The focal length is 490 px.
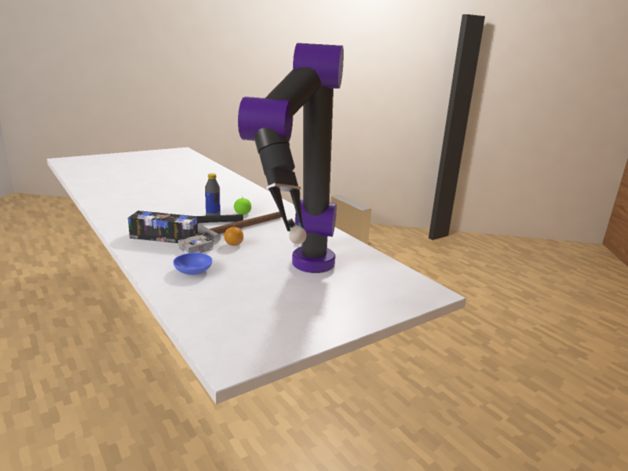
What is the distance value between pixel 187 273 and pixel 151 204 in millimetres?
633

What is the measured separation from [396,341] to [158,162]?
4.887 feet

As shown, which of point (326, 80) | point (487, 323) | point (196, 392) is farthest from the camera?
point (487, 323)

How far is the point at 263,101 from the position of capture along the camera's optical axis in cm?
107.1

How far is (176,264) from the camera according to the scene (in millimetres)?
1344

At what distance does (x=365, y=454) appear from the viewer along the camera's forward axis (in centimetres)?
180.2

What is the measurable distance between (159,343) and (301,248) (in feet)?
4.227

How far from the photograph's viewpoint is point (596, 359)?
243.0cm

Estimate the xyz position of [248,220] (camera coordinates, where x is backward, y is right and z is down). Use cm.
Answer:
(-167.0, -22.3, -5.2)

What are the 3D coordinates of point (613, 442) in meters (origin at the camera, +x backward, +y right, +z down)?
(-1.924, 1.173, 0.810)

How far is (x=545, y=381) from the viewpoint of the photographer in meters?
2.250

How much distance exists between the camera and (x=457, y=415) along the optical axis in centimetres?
201.7

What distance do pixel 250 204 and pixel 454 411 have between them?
1202 mm

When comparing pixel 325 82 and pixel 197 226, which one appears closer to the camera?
pixel 325 82

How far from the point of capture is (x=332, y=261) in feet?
4.567

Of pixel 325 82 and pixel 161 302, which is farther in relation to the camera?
pixel 161 302

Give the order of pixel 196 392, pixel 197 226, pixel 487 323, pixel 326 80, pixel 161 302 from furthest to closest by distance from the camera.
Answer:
1. pixel 487 323
2. pixel 196 392
3. pixel 197 226
4. pixel 161 302
5. pixel 326 80

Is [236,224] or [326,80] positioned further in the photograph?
[236,224]

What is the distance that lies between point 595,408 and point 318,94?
186.8 centimetres

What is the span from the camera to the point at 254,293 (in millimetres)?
1257

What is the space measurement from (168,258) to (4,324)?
1569 millimetres

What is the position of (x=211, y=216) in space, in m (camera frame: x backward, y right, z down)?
(-1.686, -0.352, -0.066)

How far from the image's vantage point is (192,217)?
1535 millimetres
